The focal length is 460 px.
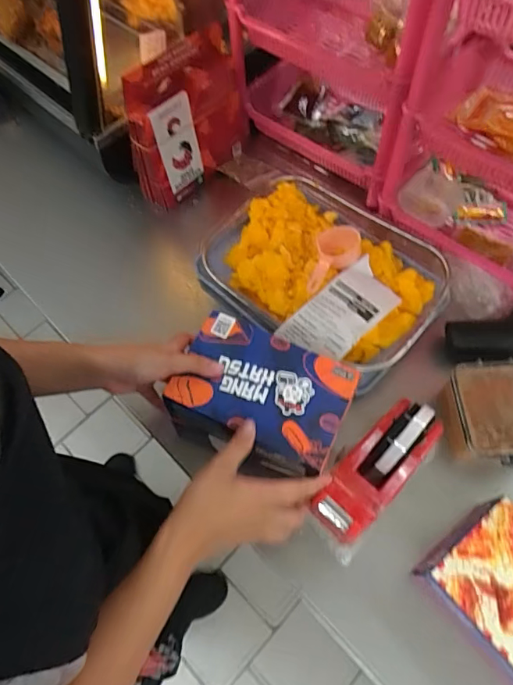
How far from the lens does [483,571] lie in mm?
433

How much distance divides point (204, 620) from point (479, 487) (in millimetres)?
965

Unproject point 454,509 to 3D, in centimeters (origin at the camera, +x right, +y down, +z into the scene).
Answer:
(22.0, 18.6, 52.0)

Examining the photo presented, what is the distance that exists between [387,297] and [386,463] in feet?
0.710

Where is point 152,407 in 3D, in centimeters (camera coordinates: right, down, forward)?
(-12.4, 7.7, 54.6)

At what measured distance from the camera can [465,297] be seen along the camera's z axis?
592mm

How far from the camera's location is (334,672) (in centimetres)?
113.8

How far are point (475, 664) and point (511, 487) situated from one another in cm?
17.9

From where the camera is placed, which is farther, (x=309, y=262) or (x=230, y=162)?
(x=230, y=162)

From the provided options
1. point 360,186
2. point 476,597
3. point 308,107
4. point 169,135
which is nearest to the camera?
point 476,597

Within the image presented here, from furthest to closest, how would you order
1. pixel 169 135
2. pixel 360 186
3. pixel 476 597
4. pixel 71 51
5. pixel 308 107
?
pixel 308 107, pixel 360 186, pixel 169 135, pixel 71 51, pixel 476 597

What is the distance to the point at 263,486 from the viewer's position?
41.3 cm

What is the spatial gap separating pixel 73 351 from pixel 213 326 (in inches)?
5.72

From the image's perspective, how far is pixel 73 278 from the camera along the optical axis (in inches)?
37.58

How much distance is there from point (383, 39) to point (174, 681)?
142.2 centimetres

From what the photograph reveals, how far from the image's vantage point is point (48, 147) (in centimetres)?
86.4

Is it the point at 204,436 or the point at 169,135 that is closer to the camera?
the point at 204,436

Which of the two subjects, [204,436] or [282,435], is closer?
[282,435]

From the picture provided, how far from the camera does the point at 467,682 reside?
45.7cm

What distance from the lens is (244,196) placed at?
744mm

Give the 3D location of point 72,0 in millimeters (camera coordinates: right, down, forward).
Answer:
(-205, -381, 501)

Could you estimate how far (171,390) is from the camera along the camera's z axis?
47.0 cm

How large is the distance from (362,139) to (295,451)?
538 millimetres
